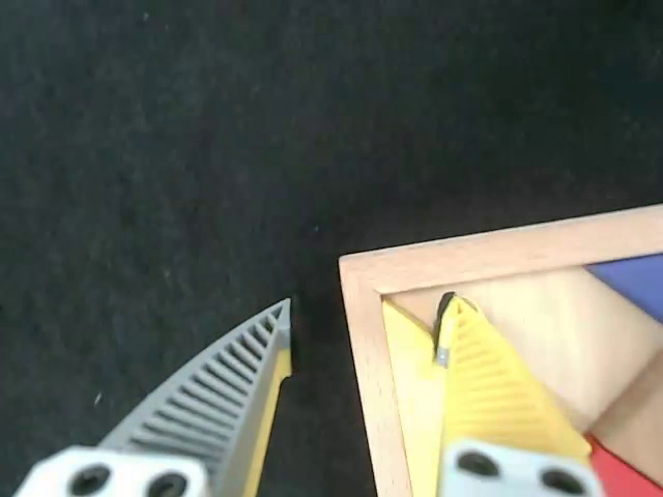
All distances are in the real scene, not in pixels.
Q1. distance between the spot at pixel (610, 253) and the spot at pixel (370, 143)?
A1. around 6.6 cm

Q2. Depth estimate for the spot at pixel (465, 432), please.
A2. around 8.4 cm

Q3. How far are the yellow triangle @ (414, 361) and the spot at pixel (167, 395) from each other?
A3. around 6.4 cm

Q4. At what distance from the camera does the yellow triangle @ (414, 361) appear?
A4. around 12.4 cm

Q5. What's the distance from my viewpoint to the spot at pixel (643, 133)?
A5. around 12.2 cm

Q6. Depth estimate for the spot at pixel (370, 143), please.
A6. around 12.4 cm

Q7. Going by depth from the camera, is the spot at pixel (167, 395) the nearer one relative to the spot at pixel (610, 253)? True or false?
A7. true

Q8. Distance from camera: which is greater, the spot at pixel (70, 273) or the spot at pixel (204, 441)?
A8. the spot at pixel (70, 273)

